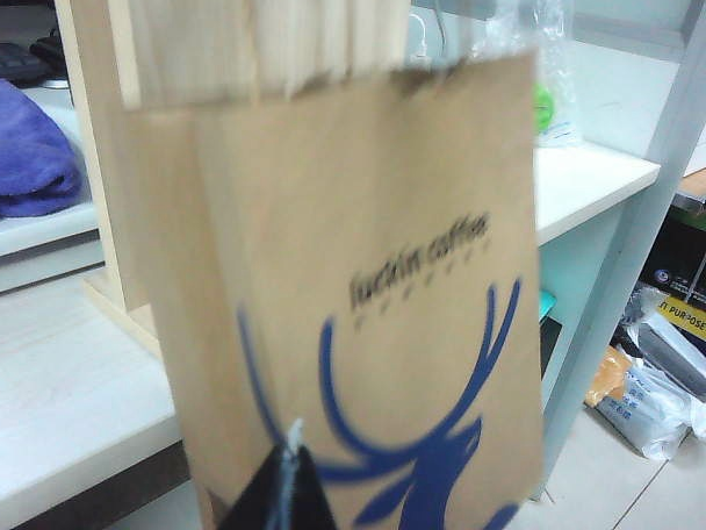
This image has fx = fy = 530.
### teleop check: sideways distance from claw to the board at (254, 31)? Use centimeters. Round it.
For the board at (254, 31): 4cm left.

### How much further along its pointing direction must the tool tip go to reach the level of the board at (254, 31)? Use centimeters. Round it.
About 22cm along the axis.

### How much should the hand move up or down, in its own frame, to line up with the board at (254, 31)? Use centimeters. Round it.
That's 5cm up, gripper frame.

